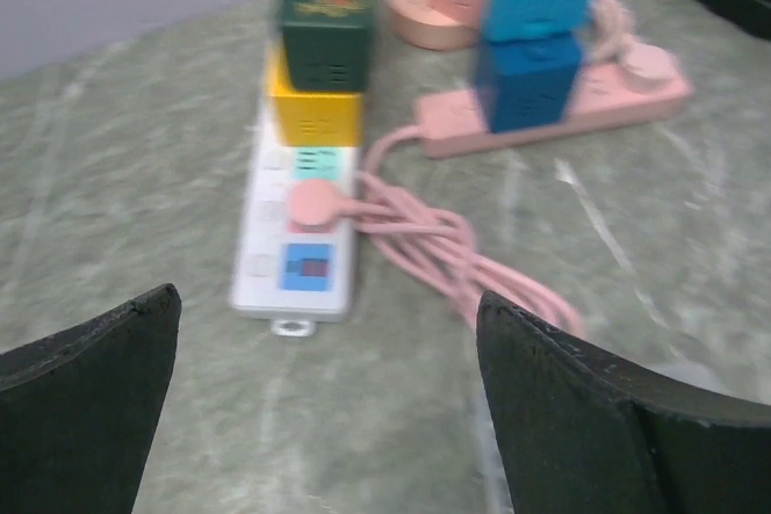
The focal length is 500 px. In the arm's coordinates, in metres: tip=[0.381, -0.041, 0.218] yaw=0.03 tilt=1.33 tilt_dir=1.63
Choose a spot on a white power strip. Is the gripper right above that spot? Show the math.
White power strip: at (293, 265)
Where the gripper would land: (368, 396)
Error right in the image ≈ -0.050 m
Error up in the image ≈ 0.082 m
Image right, in the arm's axes = (cos(yaw), sin(yaw)) = (cos(0.03), sin(0.03)) = (1.000, 0.030)
Image up, in the arm's axes = (-sin(yaw), cos(yaw)) = (-0.030, 1.000)
Move = error right · image right + error up · image up = -0.050 · (1.000, 0.030) + 0.082 · (-0.030, 1.000) = (-0.052, 0.081) m
Target = tip + move = (0.381, -0.041) + (-0.052, 0.081) = (0.329, 0.040) m
Length of the move = √((-0.052)² + 0.081²) = 0.096 m
Lined up (within 0.02 m)? 0.096 ≥ 0.02, so no
